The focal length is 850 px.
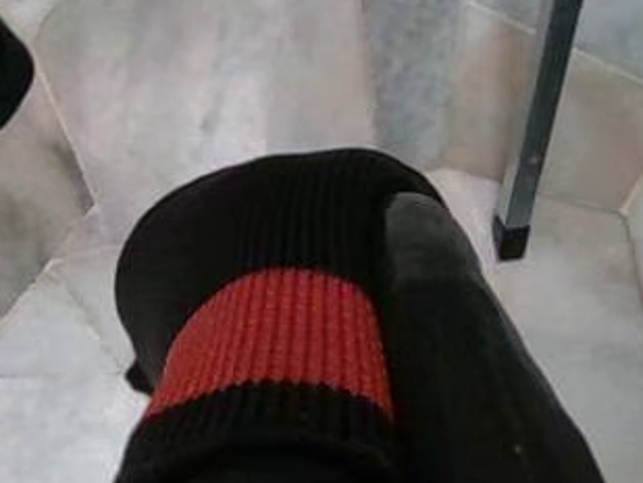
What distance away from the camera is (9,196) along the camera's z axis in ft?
2.235

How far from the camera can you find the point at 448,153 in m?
0.714

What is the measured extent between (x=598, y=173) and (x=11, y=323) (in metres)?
0.497

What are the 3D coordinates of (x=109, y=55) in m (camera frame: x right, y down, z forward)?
(-0.184, -0.160, 0.716)

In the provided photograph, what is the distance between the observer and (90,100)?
70.6 centimetres

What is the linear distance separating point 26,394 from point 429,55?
437mm

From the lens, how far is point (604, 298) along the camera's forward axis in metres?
0.698

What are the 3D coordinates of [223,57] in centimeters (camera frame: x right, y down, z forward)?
(-8.5, -15.8, 72.0)

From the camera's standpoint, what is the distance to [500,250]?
27.24 inches

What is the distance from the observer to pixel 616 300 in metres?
0.698

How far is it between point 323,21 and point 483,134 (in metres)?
0.168

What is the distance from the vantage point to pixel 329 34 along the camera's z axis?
2.394 feet

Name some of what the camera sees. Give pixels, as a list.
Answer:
- red band (279, 338)

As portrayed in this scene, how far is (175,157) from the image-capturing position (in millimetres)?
698

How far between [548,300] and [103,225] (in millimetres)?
368
